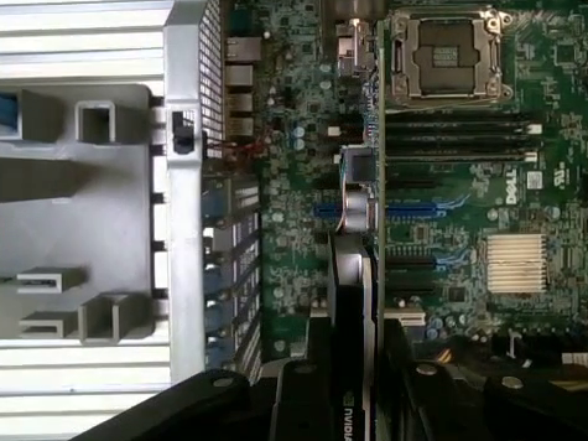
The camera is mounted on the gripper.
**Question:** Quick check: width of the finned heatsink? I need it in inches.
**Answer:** 1.7 inches

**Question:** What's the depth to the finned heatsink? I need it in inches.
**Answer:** 14.6 inches

